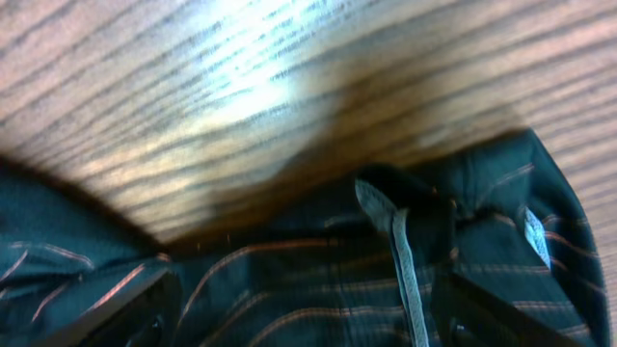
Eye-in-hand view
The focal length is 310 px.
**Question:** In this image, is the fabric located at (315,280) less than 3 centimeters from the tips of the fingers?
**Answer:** Yep

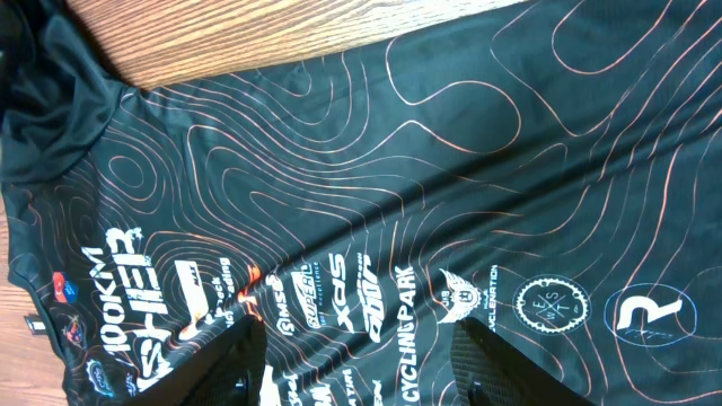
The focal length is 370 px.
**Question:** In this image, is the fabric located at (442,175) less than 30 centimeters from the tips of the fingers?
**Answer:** Yep

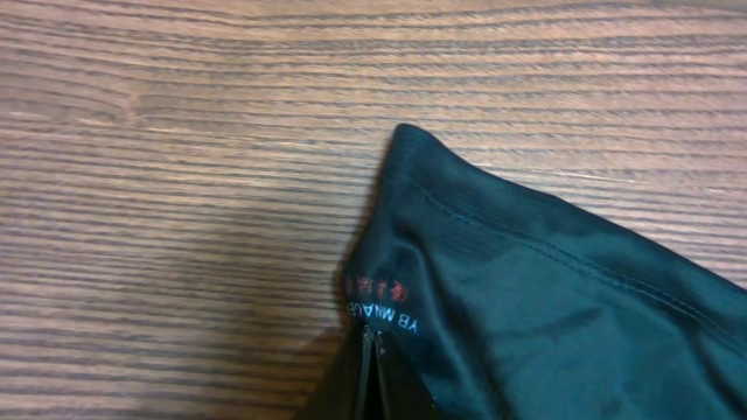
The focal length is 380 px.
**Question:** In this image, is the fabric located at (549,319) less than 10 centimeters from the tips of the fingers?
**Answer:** Yep

